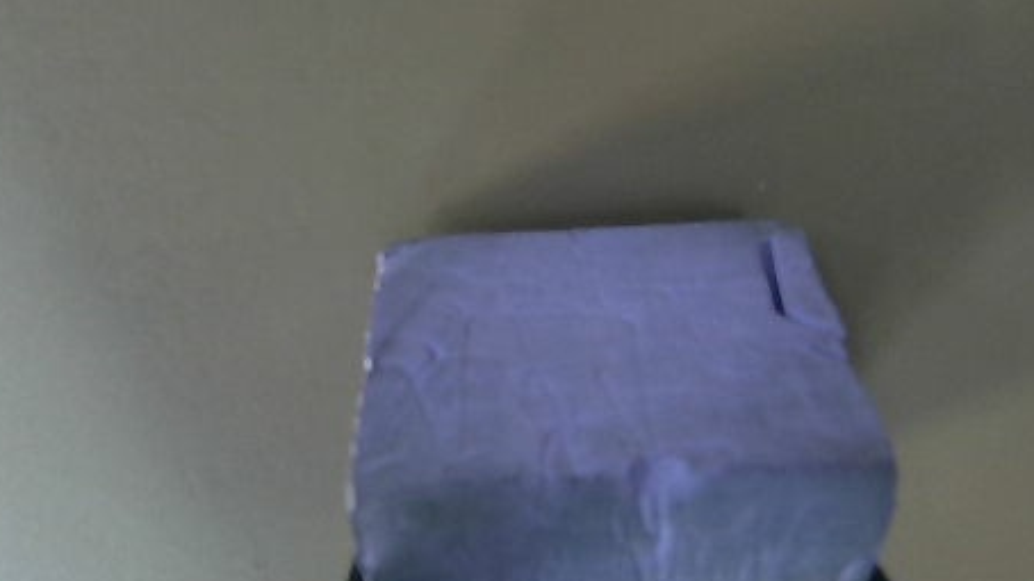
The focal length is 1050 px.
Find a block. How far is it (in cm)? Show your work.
Position in the image: (620, 486)
Endpoints: (354, 472), (893, 472)
Span in pixels = 893 - 354 = 539 px
Real span ≈ 6.2 cm
Distance = focal length * real span / span in pixels = 1050 * 6.2 / 539 = 12.1 cm
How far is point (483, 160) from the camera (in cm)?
16.5
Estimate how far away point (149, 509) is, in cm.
19.3
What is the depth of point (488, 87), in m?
0.160
